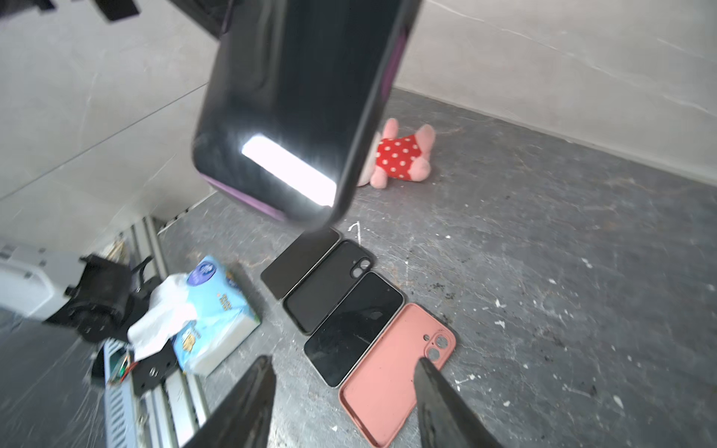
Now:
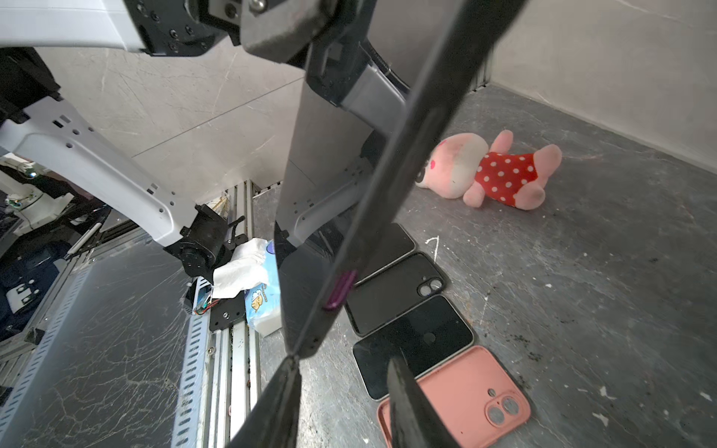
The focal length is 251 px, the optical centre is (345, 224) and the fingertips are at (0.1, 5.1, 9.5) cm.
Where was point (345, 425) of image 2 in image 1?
[313, 423]
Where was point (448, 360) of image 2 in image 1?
[388, 325]
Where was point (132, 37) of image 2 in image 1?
out of view
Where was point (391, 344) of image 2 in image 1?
[338, 330]
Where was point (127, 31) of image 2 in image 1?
out of view
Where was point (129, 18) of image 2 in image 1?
out of view
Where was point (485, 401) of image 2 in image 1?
[423, 346]
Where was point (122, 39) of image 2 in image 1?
out of view
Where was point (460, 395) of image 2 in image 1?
[403, 350]
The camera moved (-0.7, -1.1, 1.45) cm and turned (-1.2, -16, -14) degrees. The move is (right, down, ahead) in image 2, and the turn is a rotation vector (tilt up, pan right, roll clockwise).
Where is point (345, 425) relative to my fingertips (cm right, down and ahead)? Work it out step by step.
In image 1: (313, 423)
Lens distortion: small, but non-square pixels can throw off triangulation
Depth by eye ~ 29.8 cm
Right of the camera ~ 0.1 cm
Down from the camera ~ 22.2 cm
From the fingertips = (right, down, depth) - fingertips = (0.1, 22.2, 29.8) - (0.1, 5.1, 9.5) = (0.0, 17.1, 20.3) cm
Between the fingers? no
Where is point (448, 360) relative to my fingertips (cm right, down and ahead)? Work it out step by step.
In image 1: (388, 325)
Lens distortion: small, but non-square pixels can throw off triangulation
Depth by eye ~ 30.4 cm
Right of the camera ~ 12.5 cm
Down from the camera ~ 15.4 cm
From the fingertips = (right, down, depth) - fingertips = (12.5, 15.4, 30.4) - (0.1, 5.1, 9.5) = (12.4, 10.3, 20.9) cm
Between the fingers? no
